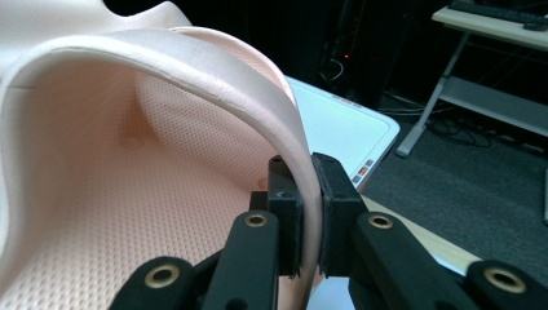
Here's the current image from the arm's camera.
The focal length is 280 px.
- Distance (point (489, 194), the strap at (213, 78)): 1.80m
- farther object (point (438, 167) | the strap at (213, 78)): point (438, 167)
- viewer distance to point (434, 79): 1.88m
